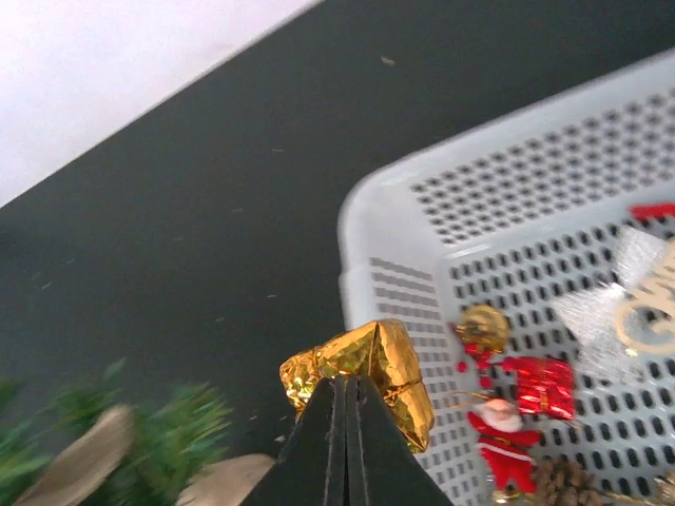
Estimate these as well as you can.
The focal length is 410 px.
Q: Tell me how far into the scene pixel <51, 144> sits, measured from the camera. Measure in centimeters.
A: Its depth is about 64.5 centimeters.
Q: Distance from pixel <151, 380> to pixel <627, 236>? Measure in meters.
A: It's about 0.472 meters.
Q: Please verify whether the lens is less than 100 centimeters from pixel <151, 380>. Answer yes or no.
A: Yes.
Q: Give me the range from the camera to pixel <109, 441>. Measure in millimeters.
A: 171 millimeters or so.
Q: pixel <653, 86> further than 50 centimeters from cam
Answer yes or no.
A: No.
